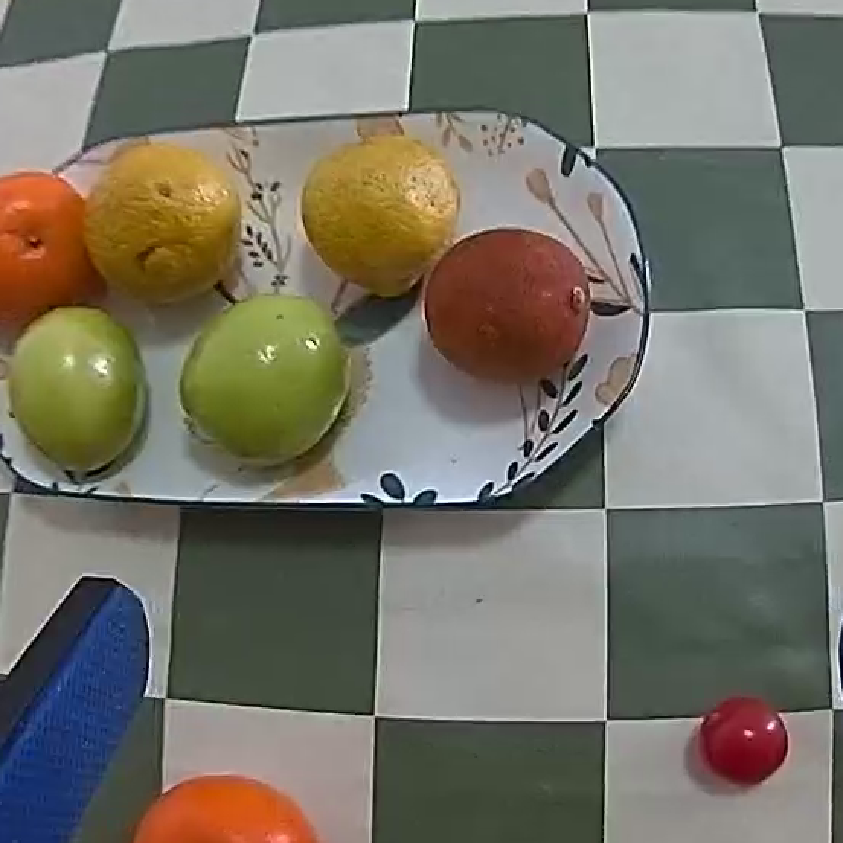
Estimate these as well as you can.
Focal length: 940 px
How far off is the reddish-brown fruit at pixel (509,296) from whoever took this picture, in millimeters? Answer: Somewhere near 305 mm.
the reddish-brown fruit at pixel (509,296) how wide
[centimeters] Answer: The reddish-brown fruit at pixel (509,296): about 5.5 cm.
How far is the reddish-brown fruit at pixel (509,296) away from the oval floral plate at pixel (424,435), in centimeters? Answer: Approximately 6.6 cm.
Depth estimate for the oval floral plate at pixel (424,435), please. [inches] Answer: 13.3 in from the camera.
